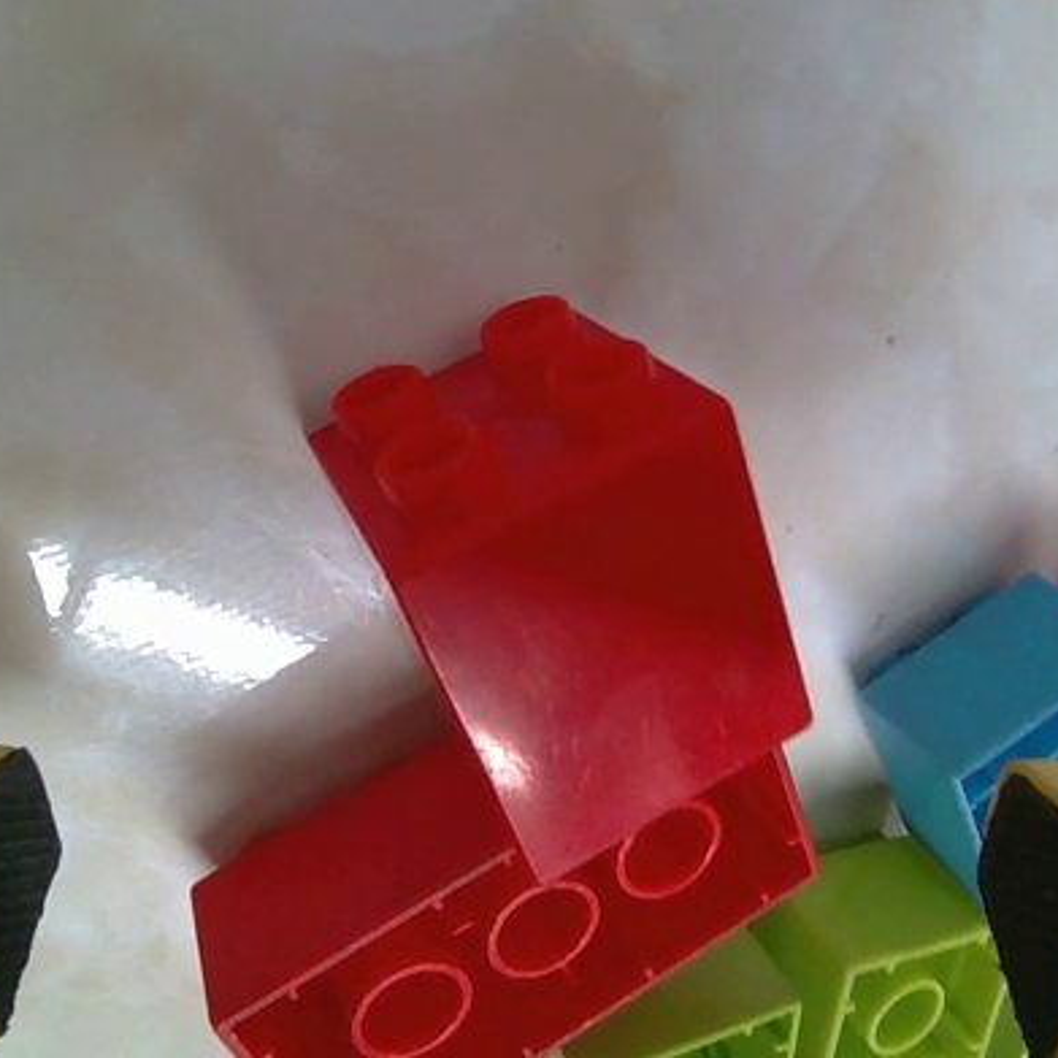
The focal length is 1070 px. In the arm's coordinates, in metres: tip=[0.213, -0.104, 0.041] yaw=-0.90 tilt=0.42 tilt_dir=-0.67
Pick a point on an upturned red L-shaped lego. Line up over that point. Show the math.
Upturned red L-shaped lego: pixel (547, 680)
Going straight down, the gripper lands at: (513, 806)
Gap right in the image ≈ 0.003 m
Gap up in the image ≈ 0.013 m
Image right, in the arm's axes = (cos(yaw), sin(yaw)) = (cos(-0.90), sin(-0.90)) = (0.622, -0.783)
Image up, in the arm's axes = (-sin(yaw), cos(yaw)) = (0.783, 0.622)
Move = gap right * image right + gap up * image up = 0.003 * (0.622, -0.783) + 0.013 * (0.783, 0.622) = (0.012, 0.006) m
New position = tip + move = (0.213, -0.104) + (0.012, 0.006) = (0.225, -0.098) m
Distance to move = sqrt(0.012^2 + 0.006^2) = 0.013 m
Already lined up (within 0.02 m)? 0.013 < 0.02, so yes
